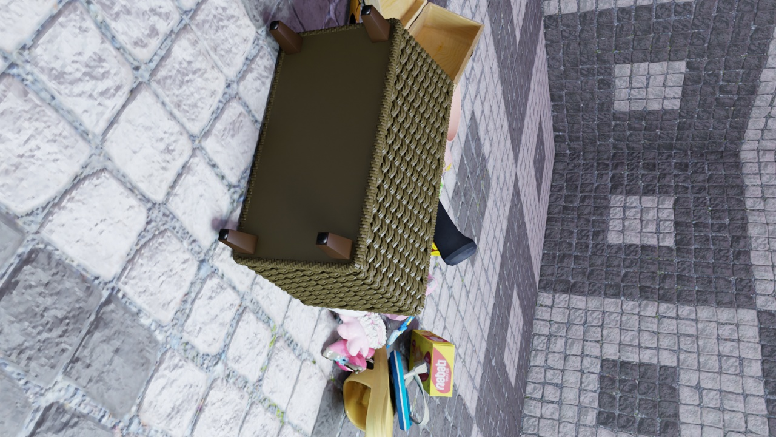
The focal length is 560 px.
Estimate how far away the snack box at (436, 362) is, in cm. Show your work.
Edge pixels: (431, 331), (431, 396)
True size across the view ≈ 12.2 cm
Apparent size = 396 − 331 = 65 px
Depth = focal length × true size ÷ apparent size = 560 × 12.2 ÷ 65 = 105.1 cm
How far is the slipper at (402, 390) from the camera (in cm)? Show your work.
Edge pixels: (395, 350), (406, 431)
True size across the view ≈ 14.0 cm
Apparent size = √((406 − 395)² + (431 − 350)²) = 82 px
Depth = focal length × true size ÷ apparent size = 560 × 14.0 ÷ 82 = 95.6 cm
